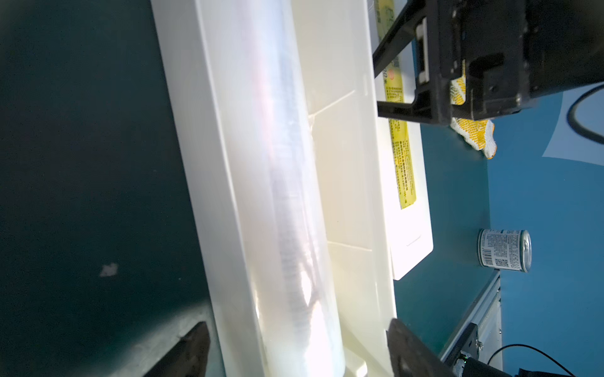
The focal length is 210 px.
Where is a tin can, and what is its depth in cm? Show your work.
Pixel: (503, 249)
Edges: (504, 269), (505, 230)
Span in the image = sqrt((505 - 504)**2 + (269 - 230)**2) = 39 px
Physical span ~ 6.7 cm
Distance from the camera = focal length * physical span / span in the image = 210 * 6.7 / 39 = 36.1 cm
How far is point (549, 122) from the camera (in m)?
0.396
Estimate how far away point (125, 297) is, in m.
0.103
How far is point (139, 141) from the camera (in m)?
0.105
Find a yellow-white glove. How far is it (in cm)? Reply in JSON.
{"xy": [474, 133], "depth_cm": 36.5}
